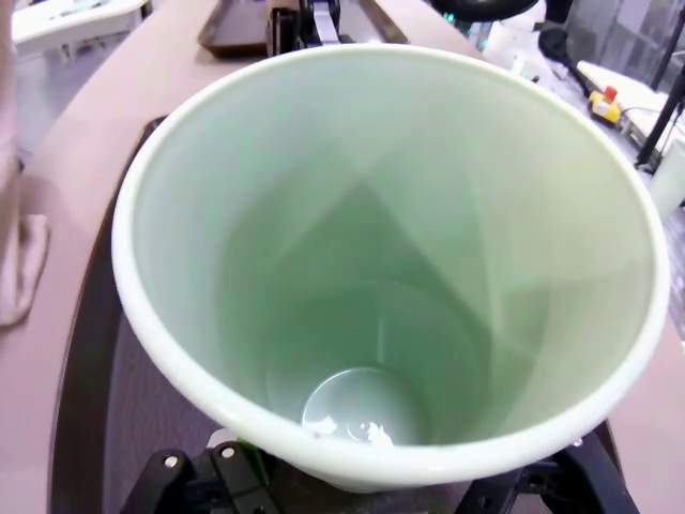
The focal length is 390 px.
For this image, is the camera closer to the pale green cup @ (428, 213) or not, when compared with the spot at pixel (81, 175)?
Yes.
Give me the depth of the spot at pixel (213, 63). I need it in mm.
I'd estimate 412 millimetres.
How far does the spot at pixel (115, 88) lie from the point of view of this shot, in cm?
It's 36 centimetres away.
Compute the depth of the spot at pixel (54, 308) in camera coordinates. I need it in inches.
Estimated at 8 inches.
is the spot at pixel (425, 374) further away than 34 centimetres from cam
No.
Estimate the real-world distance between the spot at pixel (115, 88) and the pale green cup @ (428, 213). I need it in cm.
I get 43 centimetres.
